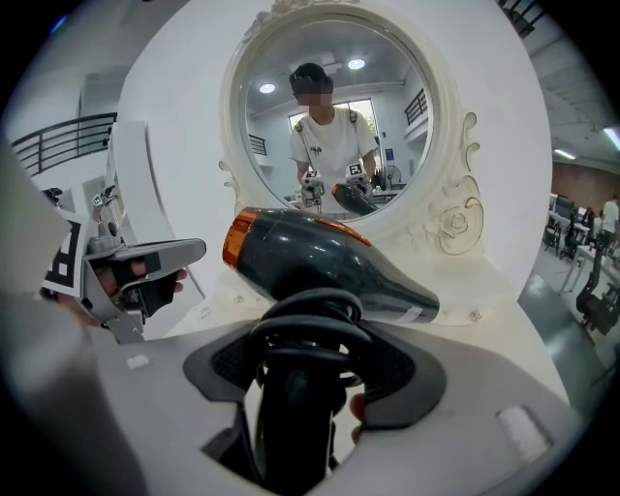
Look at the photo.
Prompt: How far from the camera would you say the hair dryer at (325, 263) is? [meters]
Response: The hair dryer at (325, 263) sits about 0.09 meters away.

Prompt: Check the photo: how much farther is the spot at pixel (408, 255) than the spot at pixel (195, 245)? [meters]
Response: Close to 0.16 meters.

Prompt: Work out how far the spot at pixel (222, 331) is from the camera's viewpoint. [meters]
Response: The depth is 0.07 meters.

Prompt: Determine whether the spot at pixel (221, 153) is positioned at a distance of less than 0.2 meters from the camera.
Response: no

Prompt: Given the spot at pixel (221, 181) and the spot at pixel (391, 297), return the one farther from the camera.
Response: It would be the spot at pixel (221, 181).

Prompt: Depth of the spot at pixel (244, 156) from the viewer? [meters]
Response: Roughly 0.33 meters.

